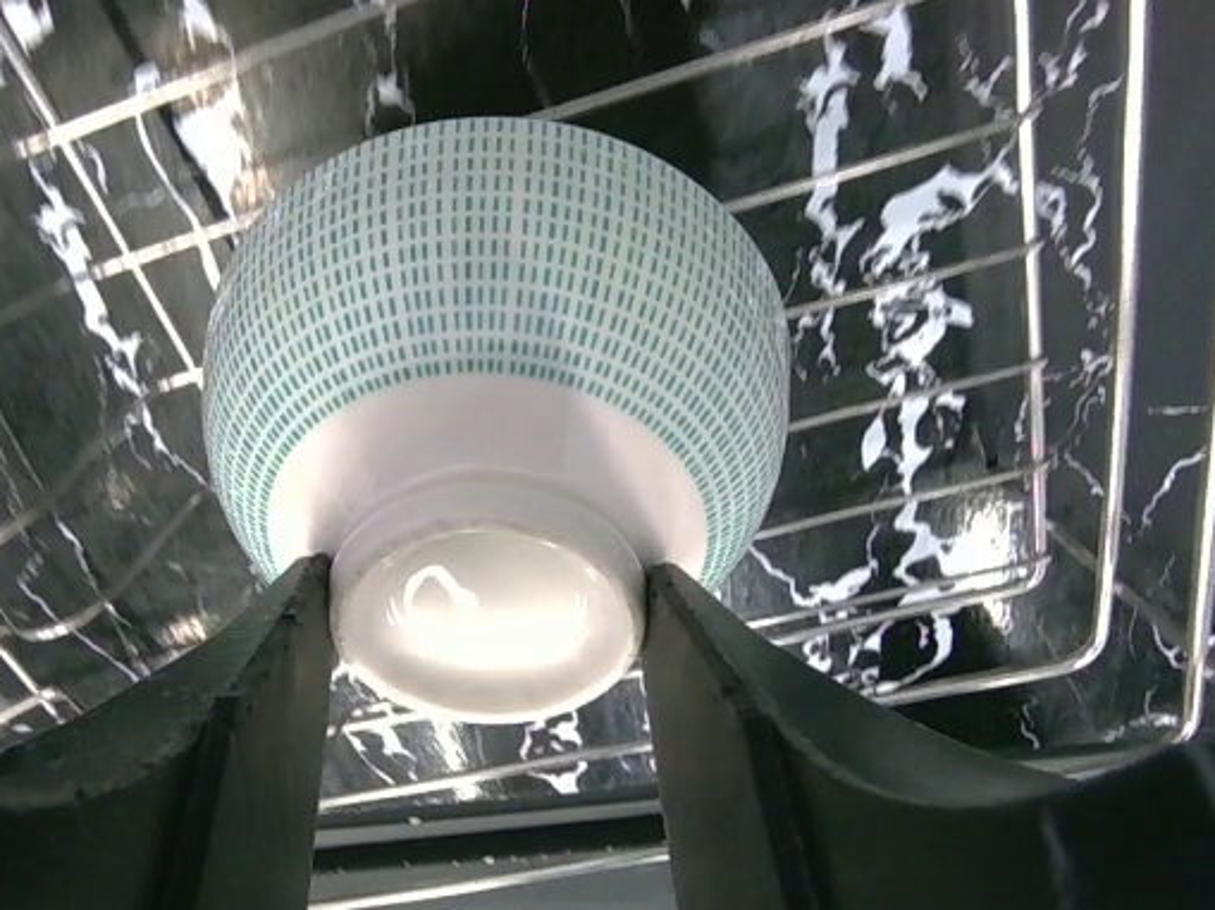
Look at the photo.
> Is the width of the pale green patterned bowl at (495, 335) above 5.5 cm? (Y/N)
Y
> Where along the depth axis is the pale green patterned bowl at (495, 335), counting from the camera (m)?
Its depth is about 0.132 m.
